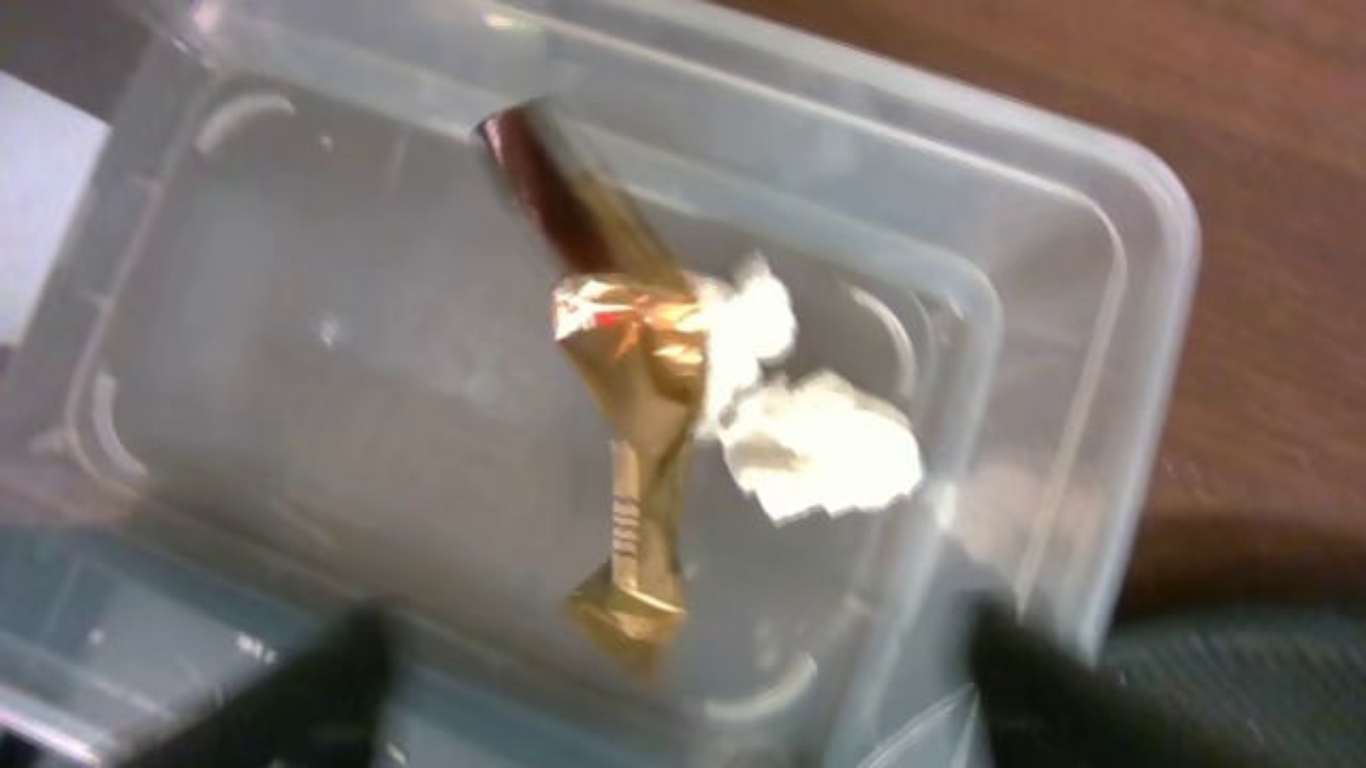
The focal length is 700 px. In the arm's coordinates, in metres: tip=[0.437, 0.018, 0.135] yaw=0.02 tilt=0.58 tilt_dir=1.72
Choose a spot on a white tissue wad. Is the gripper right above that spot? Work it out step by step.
White tissue wad: at (814, 444)
Where the gripper would land: (717, 537)
Error right in the image ≈ 0.031 m
Error up in the image ≈ 0.030 m
Image right, in the arm's axes = (cos(yaw), sin(yaw)) = (cos(0.02), sin(0.02)) = (1.000, 0.020)
Image up, in the arm's axes = (-sin(yaw), cos(yaw)) = (-0.020, 1.000)
Move = error right * image right + error up * image up = 0.031 * (1.000, 0.020) + 0.030 * (-0.020, 1.000) = (0.030, 0.031) m
Goal = tip + move = (0.437, 0.018) + (0.030, 0.031) = (0.467, 0.049) m
Distance to move = sqrt(0.030^2 + 0.031^2) = 0.043 m
Lined up (within 0.02 m)? 0.043 >= 0.02, so no
